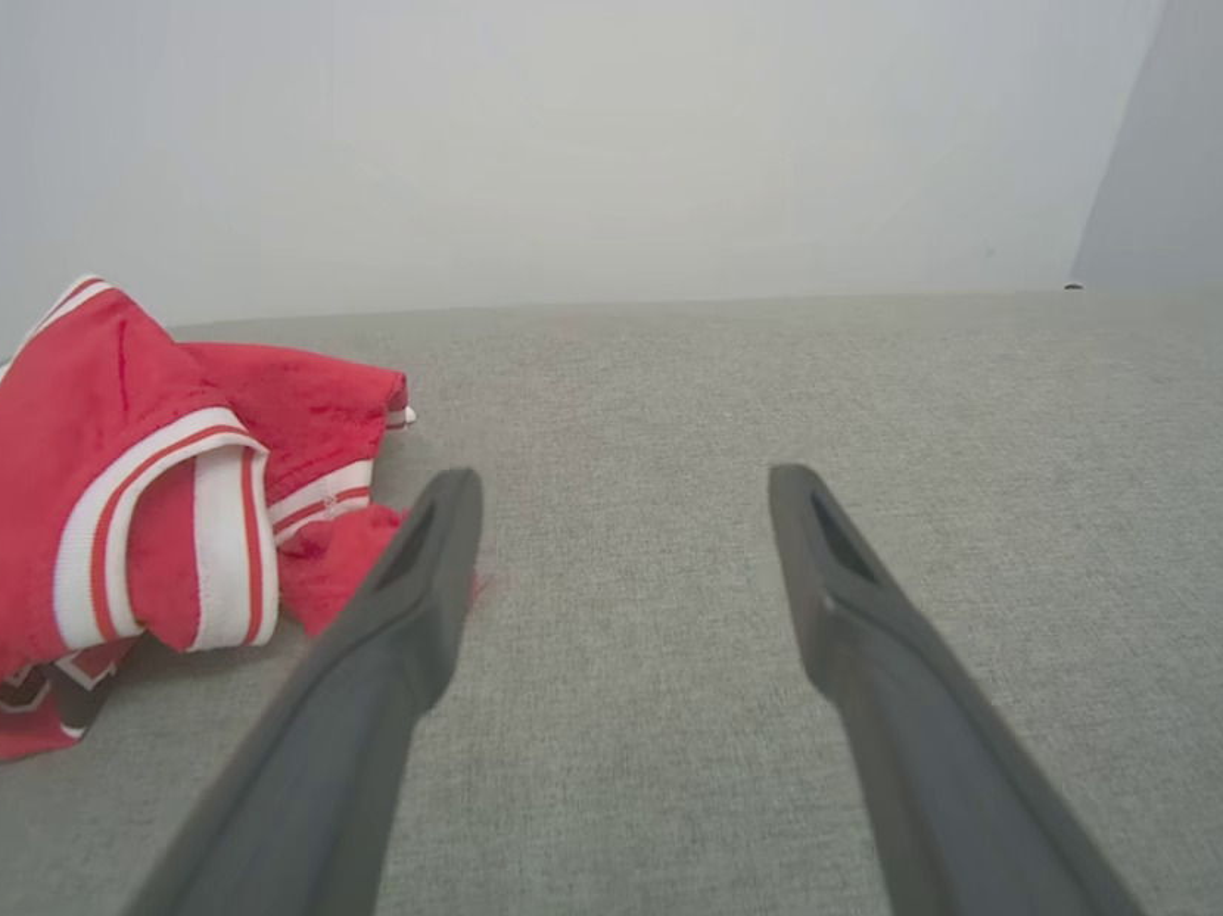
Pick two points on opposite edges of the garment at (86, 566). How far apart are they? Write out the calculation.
Actual size ≈ 13.1 cm
Endpoints: (28, 754), (161, 328)
Apparent size = √((161 − 28)² + (754 − 328)²) = 446 px
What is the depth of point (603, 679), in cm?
22.0
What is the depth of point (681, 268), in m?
0.692
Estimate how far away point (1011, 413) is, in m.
0.320
